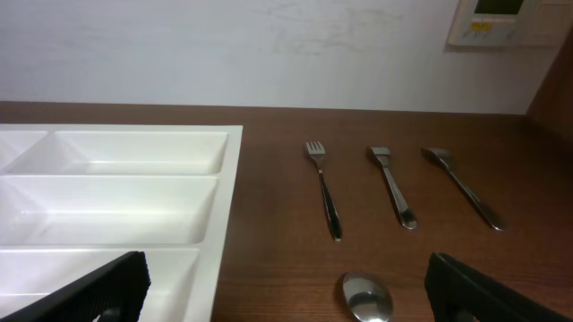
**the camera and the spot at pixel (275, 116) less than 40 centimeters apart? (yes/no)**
No

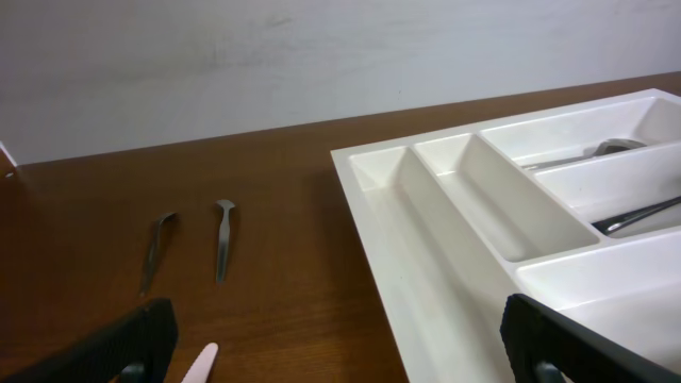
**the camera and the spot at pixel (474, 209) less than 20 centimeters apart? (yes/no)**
No

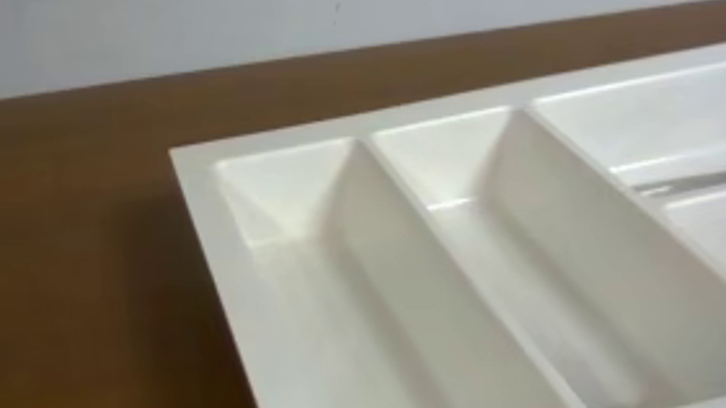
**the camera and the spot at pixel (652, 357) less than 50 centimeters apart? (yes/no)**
Yes

